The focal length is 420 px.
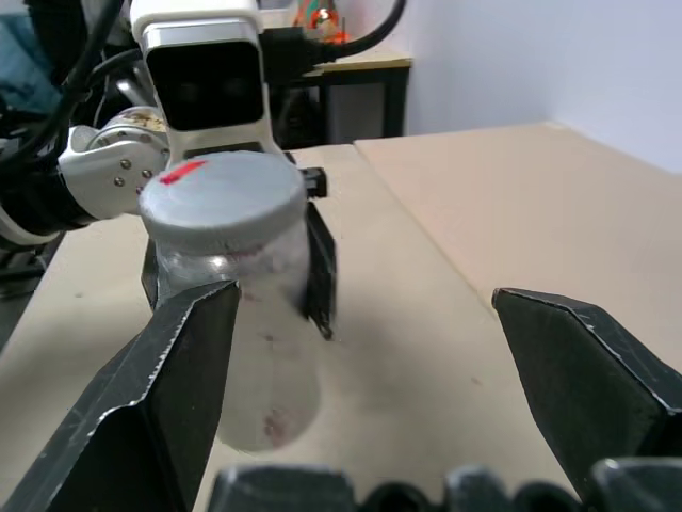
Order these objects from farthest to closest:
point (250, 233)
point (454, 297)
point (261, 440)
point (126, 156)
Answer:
point (454, 297), point (126, 156), point (261, 440), point (250, 233)

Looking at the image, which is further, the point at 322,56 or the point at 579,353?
the point at 322,56

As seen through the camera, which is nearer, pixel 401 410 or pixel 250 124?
pixel 250 124

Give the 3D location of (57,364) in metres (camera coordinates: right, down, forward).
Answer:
(-0.200, 0.078, 0.299)

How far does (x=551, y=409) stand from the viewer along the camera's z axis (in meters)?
0.080

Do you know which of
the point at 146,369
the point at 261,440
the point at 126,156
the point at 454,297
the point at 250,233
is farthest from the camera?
the point at 454,297

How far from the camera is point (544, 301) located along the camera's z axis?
82 mm

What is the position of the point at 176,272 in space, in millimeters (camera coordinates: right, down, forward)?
(-44, 4, 115)

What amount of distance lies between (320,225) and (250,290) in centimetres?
3.7

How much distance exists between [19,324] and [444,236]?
39.5 cm

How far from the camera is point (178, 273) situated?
11.5 cm

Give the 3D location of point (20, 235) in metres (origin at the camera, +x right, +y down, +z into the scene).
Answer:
(-0.182, -0.012, 0.240)

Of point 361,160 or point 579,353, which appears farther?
point 361,160

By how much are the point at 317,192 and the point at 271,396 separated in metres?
0.087

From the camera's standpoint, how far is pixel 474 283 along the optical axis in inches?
14.94

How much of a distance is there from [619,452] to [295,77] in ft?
0.529

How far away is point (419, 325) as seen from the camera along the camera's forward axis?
1.106 feet

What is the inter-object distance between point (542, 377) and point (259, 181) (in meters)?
0.087

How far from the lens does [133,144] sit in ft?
0.712

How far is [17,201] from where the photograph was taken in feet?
0.744

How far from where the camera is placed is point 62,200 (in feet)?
0.751

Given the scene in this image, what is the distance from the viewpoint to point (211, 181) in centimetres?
12.3
